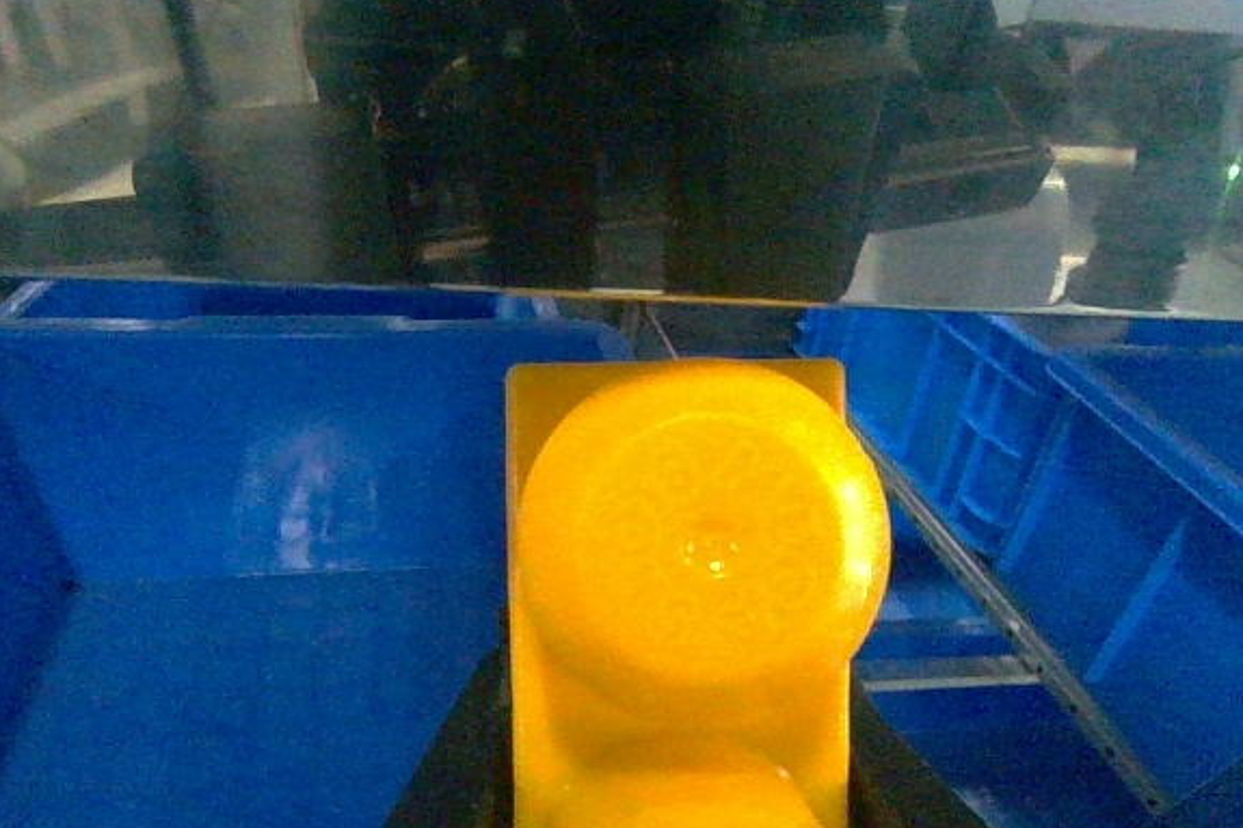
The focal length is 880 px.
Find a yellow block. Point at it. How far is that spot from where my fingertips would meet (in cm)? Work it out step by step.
Where the fingertips would meet: pixel (646, 689), depth ≈ 10.0 cm
Yellow block: pixel (692, 666), depth ≈ 6.6 cm
Forward = object depth - fingertip depth = 6.6 - 10.0 = -3.4 cm
Right of the fingertips ≈ 0.1 cm
Down from the fingertips ≈ -0.9 cm
Distance = √(forward² + right² + down²) = √((-3.4)² + 0.1² + (-0.9)²) = 3.5 cm
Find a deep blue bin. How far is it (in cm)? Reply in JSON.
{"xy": [186, 712], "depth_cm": 46.9}
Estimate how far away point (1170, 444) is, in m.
0.446
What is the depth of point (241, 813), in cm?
42.7
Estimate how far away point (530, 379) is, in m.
0.080
